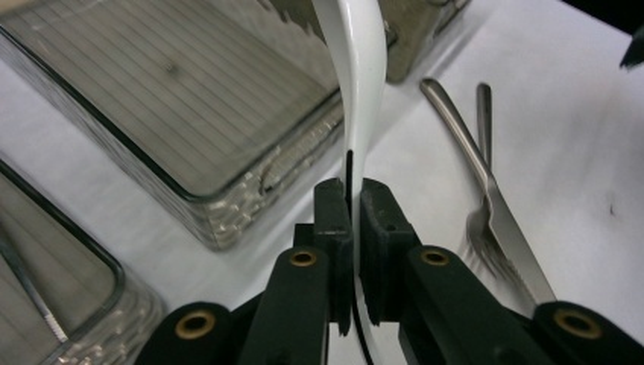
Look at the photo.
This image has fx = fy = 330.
[request] What is the depth separation between the handle at pixel (357, 98) and the surface at (322, 76), the farther of the two? Answer in a sentence.
[reply] The surface at (322, 76) is 169 mm farther back.
[request] Guess how far the surface at (75, 169) is from the lens. Tell me briefly.
[reply] About 200 mm from the camera.
[request] Find the real distance, not the image one, between the surface at (132, 269) and the handle at pixel (357, 98). Tell me briefly.
[reply] 162 mm
[request] How far do you reckon the surface at (149, 92) is from the surface at (31, 291)? Tell me briefly.
[reply] approx 139 mm
[request] From the camera, how far is the surface at (149, 92)? Tell me briefly.
[reply] Approximately 233 mm.
